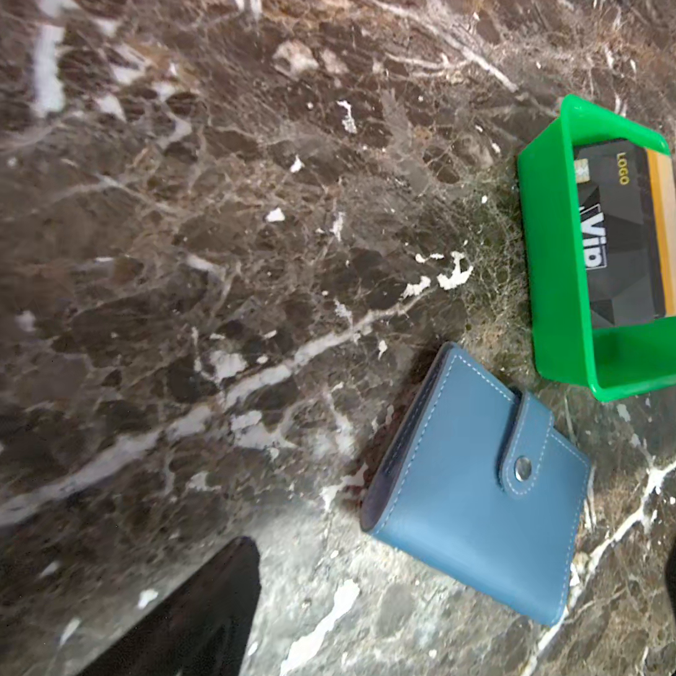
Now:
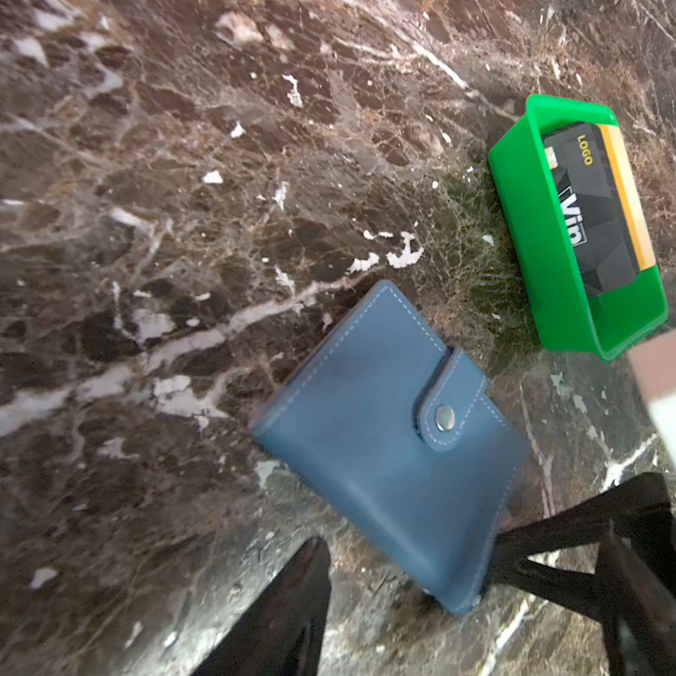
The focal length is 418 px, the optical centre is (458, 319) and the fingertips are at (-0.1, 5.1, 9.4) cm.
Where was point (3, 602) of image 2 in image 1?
[117, 621]
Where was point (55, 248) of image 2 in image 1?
[141, 299]
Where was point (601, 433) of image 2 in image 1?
[644, 441]
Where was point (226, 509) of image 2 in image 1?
[296, 531]
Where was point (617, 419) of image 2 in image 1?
[661, 425]
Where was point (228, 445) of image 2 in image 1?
[296, 473]
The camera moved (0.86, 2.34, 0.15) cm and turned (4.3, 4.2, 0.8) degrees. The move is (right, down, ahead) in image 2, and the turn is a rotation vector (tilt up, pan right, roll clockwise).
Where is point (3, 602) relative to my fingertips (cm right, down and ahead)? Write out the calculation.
Same point in image 1: (117, 621)
Lens distortion: small
Corrected for the turn = (117, 621) rotated by (-4.3, -4.2, -0.8) degrees = (43, 701)
Parallax in y = 701 - 602 = 99 px
Pixels from centre = 701 - 319 = 382 px
Depth = (focal length * move down - pixels from centre * move ahead) / parallax = (418 * 2.34 - 382 * 0.15) / 99 = (978.12 - 57.3) / 99 = 920.82 / 99 = 9.3 cm
Right of the camera ~ -10.2 cm
Down from the camera ~ 5.9 cm
Offset = (right, down, depth) - fingertips = (-10.2, 5.9, 9.3) - (-0.1, 5.1, 9.4) = (-10.1, 0.8, -0.1) cm
Between the fingers? no
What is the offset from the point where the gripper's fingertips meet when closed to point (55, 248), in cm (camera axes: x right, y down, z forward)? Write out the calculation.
Same point in image 1: (141, 299)
Lens distortion: small
Corrected for the turn = (141, 299) rotated by (-4.3, -4.2, -0.8) degrees = (90, 335)
Parallax in y = 335 - 248 = 87 px
Pixels from centre = 335 - 319 = 16 px
Depth = (focal length * move down - pixels from centre * move ahead) / parallax = (418 * 2.34 - 16 * 0.15) / 87 = (978.12 - 2.4) / 87 = 975.72 / 87 = 11.2 cm
Right of the camera = (x - centre x) * depth / focal length = (55 - 458) * 11.2 / 418 = -10.8 cm
Down from the camera = (y - centre y) * depth / focal length = (248 - 319) * 11.2 / 418 = -1.9 cm
Offset = (right, down, depth) - fingertips = (-10.8, -1.9, 11.2) - (-0.1, 5.1, 9.4) = (-10.7, -7.0, 1.8) cm
Between the fingers? no
